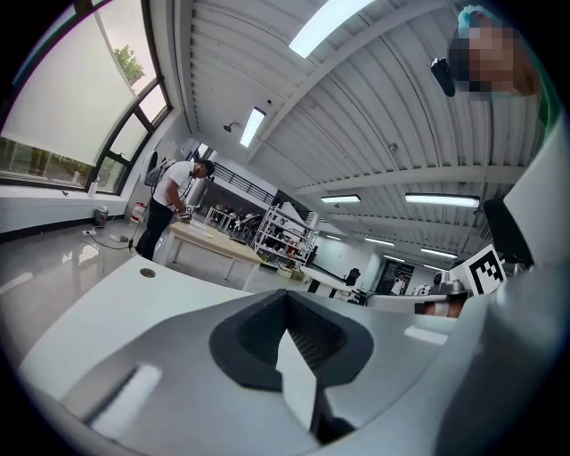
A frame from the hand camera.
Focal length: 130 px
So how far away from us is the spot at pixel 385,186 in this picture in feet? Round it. 7 ft.
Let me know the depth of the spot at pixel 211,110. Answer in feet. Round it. 7 ft.
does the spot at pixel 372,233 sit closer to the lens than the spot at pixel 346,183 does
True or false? False.
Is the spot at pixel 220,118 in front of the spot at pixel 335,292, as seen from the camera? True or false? False.
